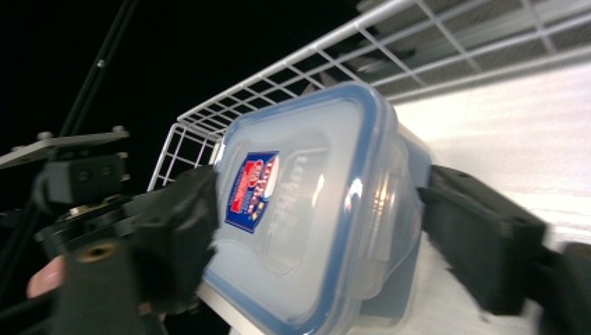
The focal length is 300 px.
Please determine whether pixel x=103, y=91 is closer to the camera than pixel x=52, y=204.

No.

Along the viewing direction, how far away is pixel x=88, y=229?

~17.5cm.

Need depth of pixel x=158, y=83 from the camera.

~51.7cm.

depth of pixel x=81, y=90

~49.2cm.

